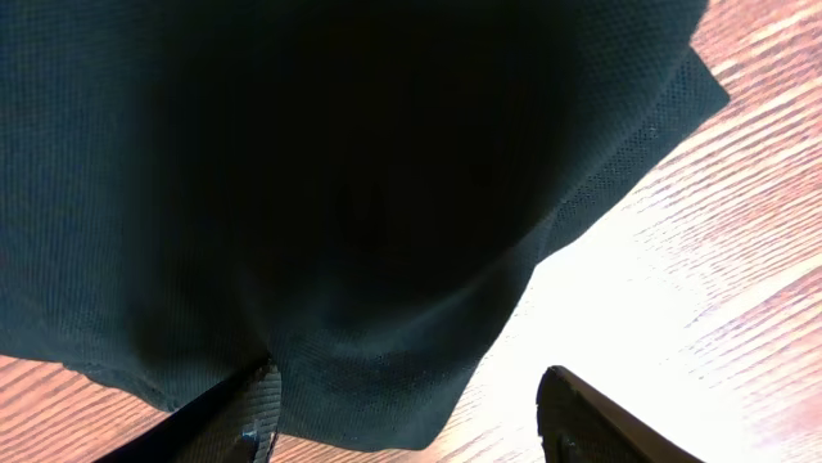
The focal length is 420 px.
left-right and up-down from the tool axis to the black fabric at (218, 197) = left 4.5 centimetres; up 3.7 centimetres
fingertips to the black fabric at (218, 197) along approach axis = 2.0 centimetres
